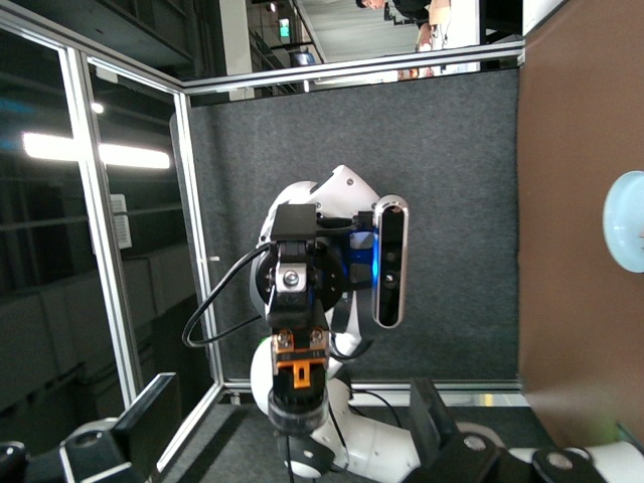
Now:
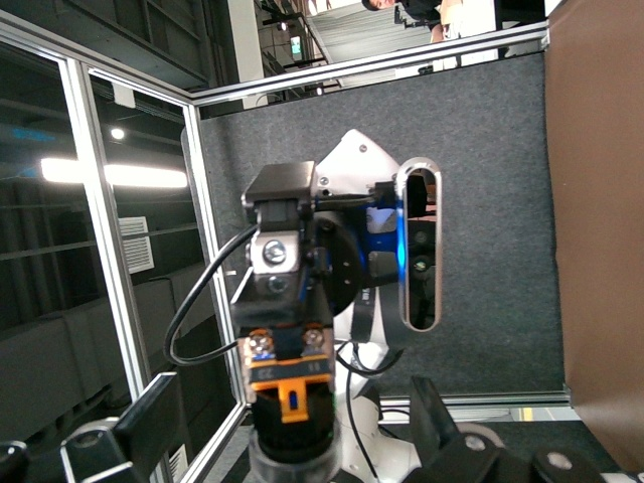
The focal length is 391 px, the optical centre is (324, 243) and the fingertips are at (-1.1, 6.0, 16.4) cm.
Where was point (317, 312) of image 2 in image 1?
[318, 319]
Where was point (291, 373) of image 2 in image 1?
[302, 357]
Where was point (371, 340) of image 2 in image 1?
[347, 331]
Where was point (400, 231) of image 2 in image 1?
[375, 252]
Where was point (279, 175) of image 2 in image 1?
[293, 221]
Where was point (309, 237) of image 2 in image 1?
[312, 266]
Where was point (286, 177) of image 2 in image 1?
[298, 223]
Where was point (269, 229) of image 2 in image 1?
[286, 261]
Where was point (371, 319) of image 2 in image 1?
[348, 314]
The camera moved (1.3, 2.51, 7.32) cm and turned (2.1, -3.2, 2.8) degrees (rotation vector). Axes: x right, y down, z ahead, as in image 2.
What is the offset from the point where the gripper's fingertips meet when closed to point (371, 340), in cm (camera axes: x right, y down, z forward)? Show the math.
Match in image 1: (347, 331)
Lens distortion: small
Without the rotation = (347, 331) rotated by (-2.1, 3.2, -2.8) degrees = (374, 345)
Parallax in y = 345 - 340 = 5 px, too small to triangulate
Depth ≈ 36.9 cm
Right of the camera = (x - centre x) × depth / focal length = (371 - 324) × 36.9 / 391 = 4.4 cm
Down from the camera = (y - centre y) × depth / focal length = (340 - 243) × 36.9 / 391 = 9.2 cm
Offset = (right, down, depth) - fingertips = (4.4, 9.2, 36.9) - (-1.1, 6.0, 16.4) = (5.5, 3.2, 20.5) cm
Between the fingers? no
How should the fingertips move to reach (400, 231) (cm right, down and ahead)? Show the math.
Match in image 1: (375, 252)
Lens distortion: small
Without the rotation = (375, 252) rotated by (-2.1, 3.2, -2.8) degrees = (398, 263)
Parallax in y = 263 - 231 = 32 px
Pixels from centre = 263 - 243 = 20 px
Depth = (focal length × move down - pixels from centre × move ahead) / parallax = (391 × 2.51 - 20 × 7.32) / 32 = (981.41 - 146.4) / 32 = 835.01 / 32 = 26.1 cm
Right of the camera = (x - centre x) × depth / focal length = (400 - 324) × 26.1 / 391 = 5.1 cm
Down from the camera = (y - centre y) × depth / focal length = (231 - 243) × 26.1 / 391 = -0.8 cm
Offset = (right, down, depth) - fingertips = (5.1, -0.8, 26.1) - (-1.1, 6.0, 16.4) = (6.2, -6.8, 9.7) cm
Between the fingers? no
